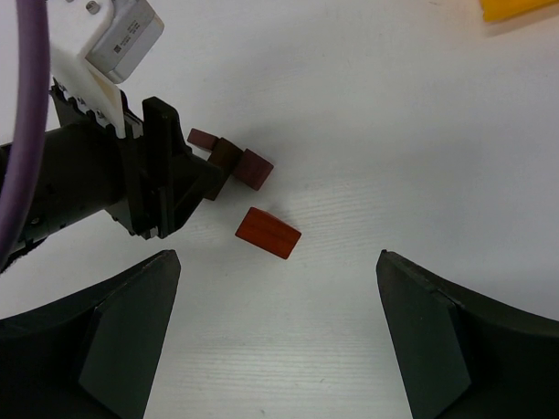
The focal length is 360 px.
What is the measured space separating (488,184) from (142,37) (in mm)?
278

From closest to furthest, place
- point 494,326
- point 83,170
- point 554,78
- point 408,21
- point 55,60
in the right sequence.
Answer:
point 494,326 → point 55,60 → point 83,170 → point 554,78 → point 408,21

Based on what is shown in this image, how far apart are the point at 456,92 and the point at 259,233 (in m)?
0.212

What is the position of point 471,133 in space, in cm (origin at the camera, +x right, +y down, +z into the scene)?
(16.4, -6.5, 30.6)

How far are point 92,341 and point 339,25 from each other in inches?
14.05

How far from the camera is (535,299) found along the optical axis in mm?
280

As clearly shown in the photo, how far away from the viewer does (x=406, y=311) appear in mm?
114

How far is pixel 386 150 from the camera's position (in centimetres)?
32.4

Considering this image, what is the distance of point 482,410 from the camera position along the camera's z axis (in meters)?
0.073

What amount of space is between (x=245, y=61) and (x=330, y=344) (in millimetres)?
291

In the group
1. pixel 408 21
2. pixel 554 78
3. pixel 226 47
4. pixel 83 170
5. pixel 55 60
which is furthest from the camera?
pixel 226 47

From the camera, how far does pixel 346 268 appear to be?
0.322 meters

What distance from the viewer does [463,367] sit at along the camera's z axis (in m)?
0.079

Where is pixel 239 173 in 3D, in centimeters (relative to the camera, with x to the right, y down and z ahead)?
(-3.8, -3.4, 34.5)

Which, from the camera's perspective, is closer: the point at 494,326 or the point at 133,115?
the point at 494,326

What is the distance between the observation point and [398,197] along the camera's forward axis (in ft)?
1.040

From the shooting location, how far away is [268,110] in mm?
360

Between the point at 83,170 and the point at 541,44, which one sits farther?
the point at 541,44

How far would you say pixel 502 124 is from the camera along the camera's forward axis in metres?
0.300

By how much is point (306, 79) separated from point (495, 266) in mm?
236

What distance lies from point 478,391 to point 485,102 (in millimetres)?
298

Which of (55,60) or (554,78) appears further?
(554,78)

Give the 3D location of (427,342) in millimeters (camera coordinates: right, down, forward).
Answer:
(40, 36, 98)
